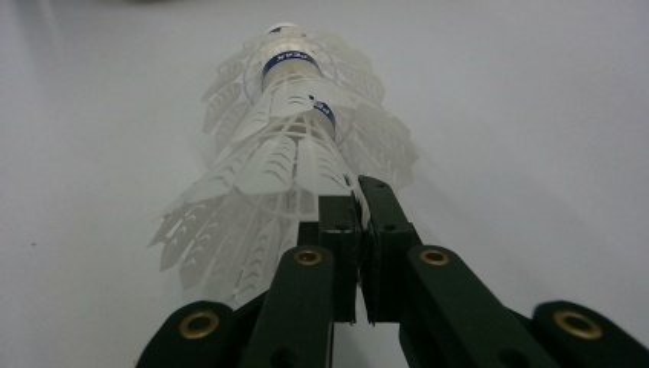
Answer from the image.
Does the gap between the lens and the point at [374, 278] exceed 10 centimetres? no
Does the gap between the lens and the point at [147, 316] exceed 5 centimetres? yes
Does the gap between the lens and the point at [169, 62] exceed 22 centimetres? no
